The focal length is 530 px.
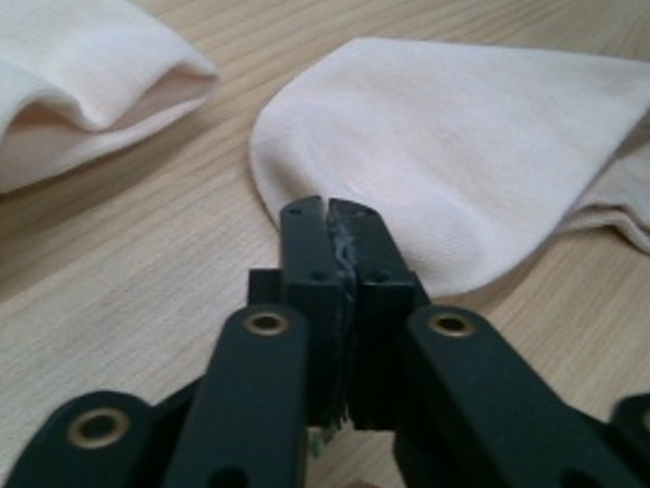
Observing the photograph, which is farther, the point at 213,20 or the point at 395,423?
the point at 213,20

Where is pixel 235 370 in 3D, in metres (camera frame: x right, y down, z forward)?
(-0.011, 0.015, 0.064)

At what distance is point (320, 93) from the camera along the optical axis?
6.01 inches

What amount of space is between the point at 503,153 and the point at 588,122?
0.028 m

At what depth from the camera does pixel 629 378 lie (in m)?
0.138

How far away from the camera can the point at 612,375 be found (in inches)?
5.40

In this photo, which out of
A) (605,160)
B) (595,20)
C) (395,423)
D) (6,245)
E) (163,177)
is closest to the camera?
(395,423)

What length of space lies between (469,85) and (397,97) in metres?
0.026

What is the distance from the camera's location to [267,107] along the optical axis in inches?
5.71

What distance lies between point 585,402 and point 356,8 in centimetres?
14.9

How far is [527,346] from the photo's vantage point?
5.33 inches

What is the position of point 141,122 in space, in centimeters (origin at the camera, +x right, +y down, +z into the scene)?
(-4.6, -3.1, 12.8)

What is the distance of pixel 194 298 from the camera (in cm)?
11.9

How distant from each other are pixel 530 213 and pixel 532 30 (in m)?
0.110

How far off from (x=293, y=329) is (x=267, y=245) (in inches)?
2.43

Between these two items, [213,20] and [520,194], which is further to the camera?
[213,20]

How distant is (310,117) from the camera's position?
14.1cm

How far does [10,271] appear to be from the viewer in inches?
4.35

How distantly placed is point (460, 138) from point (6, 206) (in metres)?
0.122

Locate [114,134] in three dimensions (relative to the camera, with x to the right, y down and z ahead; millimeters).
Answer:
(-51, -27, 122)

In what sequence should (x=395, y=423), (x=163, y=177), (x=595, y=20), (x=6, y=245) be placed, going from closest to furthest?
1. (x=395, y=423)
2. (x=6, y=245)
3. (x=163, y=177)
4. (x=595, y=20)

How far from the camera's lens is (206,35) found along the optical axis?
0.166m

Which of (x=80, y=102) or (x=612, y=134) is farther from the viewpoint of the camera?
(x=612, y=134)
